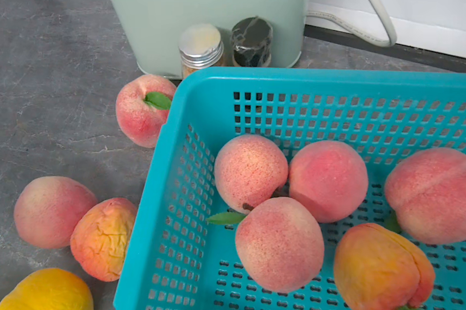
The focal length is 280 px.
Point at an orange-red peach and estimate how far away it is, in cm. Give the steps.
Position in the image: (329, 179)
Endpoints: (299, 152), (358, 206)
Size in pixels = √((358 − 299)² + (206 − 152)²) = 80 px
True size ≈ 6.9 cm
Distance from the camera = focal length × true size / size in pixels = 280 × 6.9 / 80 = 24.1 cm
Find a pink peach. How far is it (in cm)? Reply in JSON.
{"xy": [140, 119], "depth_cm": 29.8}
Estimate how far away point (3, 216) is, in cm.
34.5
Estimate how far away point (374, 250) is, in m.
0.215
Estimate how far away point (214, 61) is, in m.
0.262
